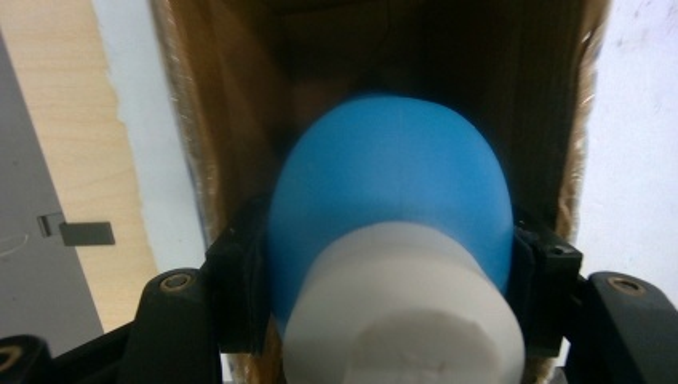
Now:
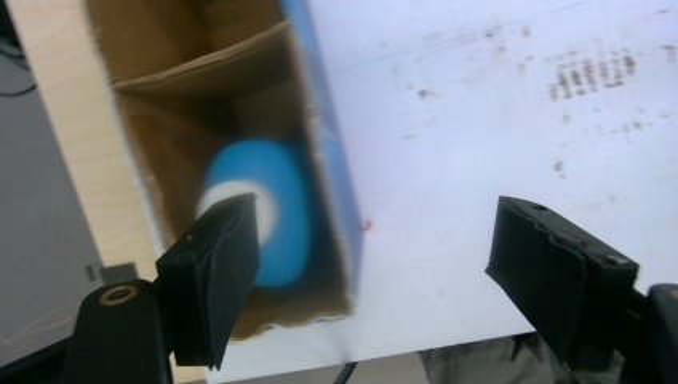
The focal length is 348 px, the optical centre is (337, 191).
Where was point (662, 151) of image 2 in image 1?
out of view
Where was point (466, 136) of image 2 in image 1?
[594, 125]
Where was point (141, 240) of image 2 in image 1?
[122, 194]
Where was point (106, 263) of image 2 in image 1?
[69, 218]
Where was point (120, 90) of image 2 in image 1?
out of view
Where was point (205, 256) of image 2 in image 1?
on the gripper
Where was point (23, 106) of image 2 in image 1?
out of view
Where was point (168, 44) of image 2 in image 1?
out of view
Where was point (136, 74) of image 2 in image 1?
out of view
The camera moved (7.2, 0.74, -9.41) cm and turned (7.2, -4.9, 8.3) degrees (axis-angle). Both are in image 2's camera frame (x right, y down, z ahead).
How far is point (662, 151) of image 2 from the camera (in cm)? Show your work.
Same point in image 1: out of view, so can't triangulate
Depth ≈ 31.1 cm
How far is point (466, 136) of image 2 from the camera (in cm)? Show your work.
Same point in image 1: (594, 125)
Lens distortion: small
Without the rotation = (594, 125) rotated by (-7.2, 4.9, -8.3) degrees = (626, 126)
Parallax in x = 626 - 466 = 160 px
Pixels from centre = 626 - 337 = 289 px
Depth = (focal length × move right - pixels from centre × move ahead) / parallax = (348 × 7.2 - 289 × (-9.41)) / 160 = (2505.6 - (-2719.49)) / 160 = 5225.09 / 160 = 32.7 cm
